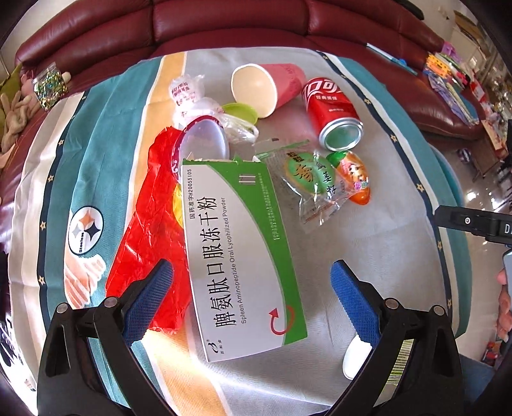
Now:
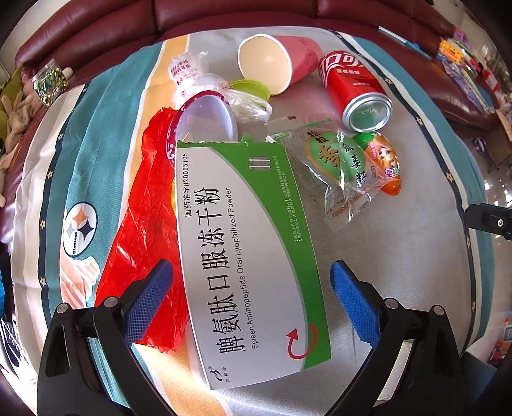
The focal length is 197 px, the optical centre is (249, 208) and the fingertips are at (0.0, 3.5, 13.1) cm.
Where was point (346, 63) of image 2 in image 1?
[325, 90]
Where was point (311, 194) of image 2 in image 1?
[289, 203]
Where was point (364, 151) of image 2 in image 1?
[335, 168]
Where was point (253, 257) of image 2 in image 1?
[242, 250]
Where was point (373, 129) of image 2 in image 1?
[345, 148]
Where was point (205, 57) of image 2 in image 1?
[202, 80]
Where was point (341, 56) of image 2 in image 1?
[322, 83]
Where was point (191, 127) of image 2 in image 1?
[191, 146]
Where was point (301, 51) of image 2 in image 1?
[286, 79]
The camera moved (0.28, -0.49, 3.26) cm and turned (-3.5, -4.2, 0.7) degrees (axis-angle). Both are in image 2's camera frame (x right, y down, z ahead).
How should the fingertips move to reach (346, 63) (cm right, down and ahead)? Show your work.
Match in image 1: (325, 90)
Lens distortion: too large to triangulate
Depth by eye ~ 14.6 cm
Right of the camera ~ 10.2 cm
Down from the camera ~ -15.2 cm
Offset = (right, down, depth) - fingertips = (10.2, -15.2, 14.6) - (0.0, 3.5, 13.1) = (10.2, -18.7, 1.5) cm
Between the fingers? no
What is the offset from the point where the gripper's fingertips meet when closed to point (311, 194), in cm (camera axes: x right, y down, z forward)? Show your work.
Match in image 1: (289, 203)
Lens distortion: small
Corrected for the turn = (289, 203) rotated by (3.5, 4.2, -0.7) degrees = (304, 190)
Shift in x = 304 - 311 = -7 px, too small to triangulate
Depth by eye ~ 13.8 cm
Right of the camera ~ 4.5 cm
Down from the camera ~ -1.1 cm
Offset = (right, down, depth) - fingertips = (4.5, -1.1, 13.8) - (0.0, 3.5, 13.1) = (4.5, -4.6, 0.7) cm
Between the fingers? no
